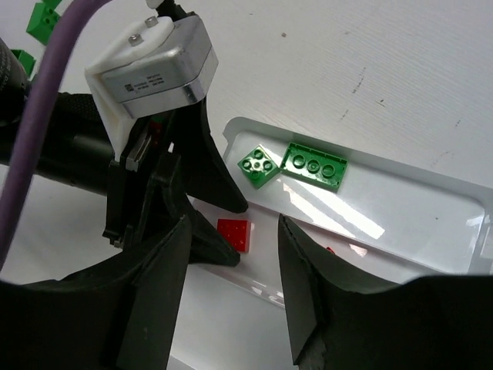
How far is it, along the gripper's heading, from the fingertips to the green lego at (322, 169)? 0.13 m
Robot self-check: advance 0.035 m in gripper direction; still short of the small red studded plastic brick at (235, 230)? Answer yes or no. yes
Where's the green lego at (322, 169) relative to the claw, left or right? right
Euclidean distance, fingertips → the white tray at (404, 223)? 0.21 m
